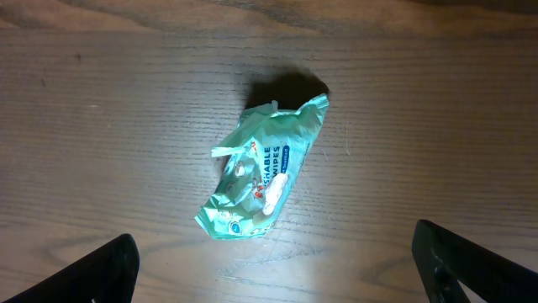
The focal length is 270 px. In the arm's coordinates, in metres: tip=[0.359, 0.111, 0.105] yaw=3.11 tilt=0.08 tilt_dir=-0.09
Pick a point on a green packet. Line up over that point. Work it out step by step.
Green packet: pixel (270, 142)
Where the gripper would land: (276, 161)
Error right in the image ≈ -0.004 m
Error up in the image ≈ 0.011 m
Image right, in the arm's axes = (cos(yaw), sin(yaw)) = (cos(3.11), sin(3.11)) = (-1.000, 0.032)
Image up, in the arm's axes = (-sin(yaw), cos(yaw)) = (-0.032, -1.000)
Move = error right · image right + error up · image up = -0.004 · (-1.000, 0.032) + 0.011 · (-0.032, -1.000) = (0.004, -0.011) m
Target = tip + move = (0.359, 0.111) + (0.004, -0.011) = (0.363, 0.100) m
Distance to move = √(0.004² + (-0.011)²) = 0.012 m
Lined up to begin with (within 0.02 m)? 0.012 < 0.02, so yes
